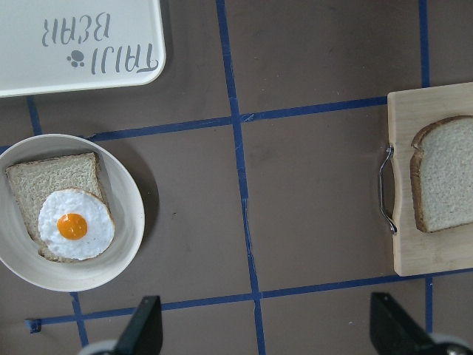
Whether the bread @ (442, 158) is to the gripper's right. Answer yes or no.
yes
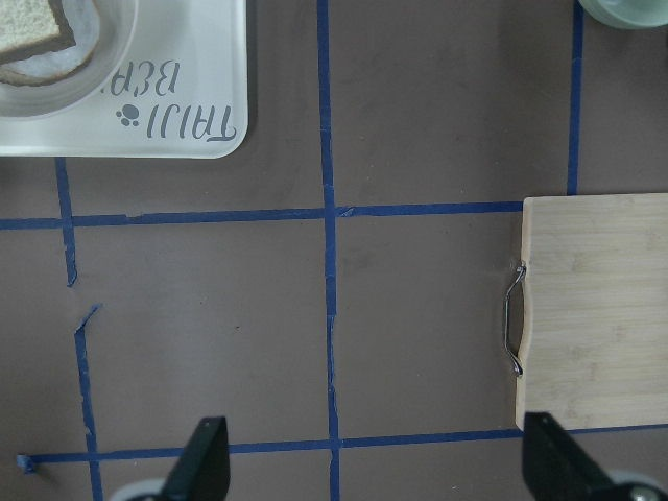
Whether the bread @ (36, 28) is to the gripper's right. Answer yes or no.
no
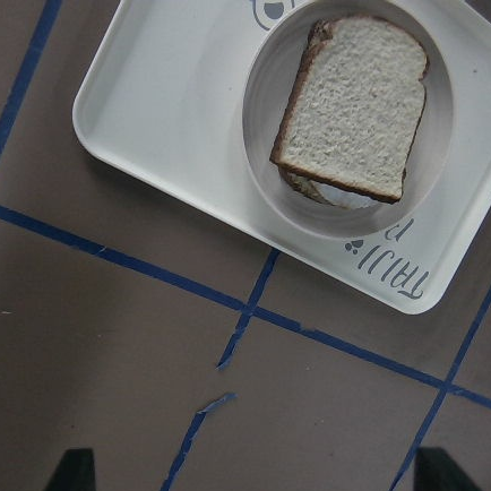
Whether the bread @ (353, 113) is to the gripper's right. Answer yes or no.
yes
